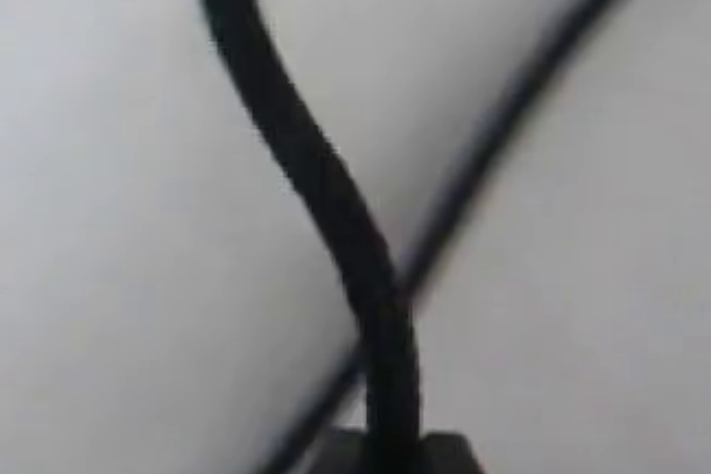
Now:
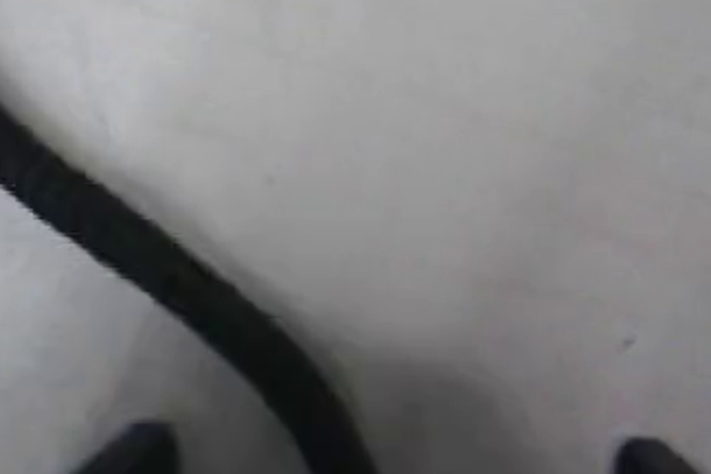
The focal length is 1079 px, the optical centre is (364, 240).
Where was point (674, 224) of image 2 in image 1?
out of view
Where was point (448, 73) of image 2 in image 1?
out of view
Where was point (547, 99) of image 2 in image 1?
out of view
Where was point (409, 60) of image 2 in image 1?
out of view
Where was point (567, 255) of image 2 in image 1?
out of view
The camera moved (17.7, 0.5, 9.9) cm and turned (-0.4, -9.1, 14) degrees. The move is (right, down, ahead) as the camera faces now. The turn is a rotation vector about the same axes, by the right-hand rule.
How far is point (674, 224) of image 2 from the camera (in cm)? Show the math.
Match in image 1: out of view, so can't triangulate
Depth ~ 12.2 cm
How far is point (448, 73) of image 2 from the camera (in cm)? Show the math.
Match in image 1: out of view, so can't triangulate
Depth ~ 11.9 cm
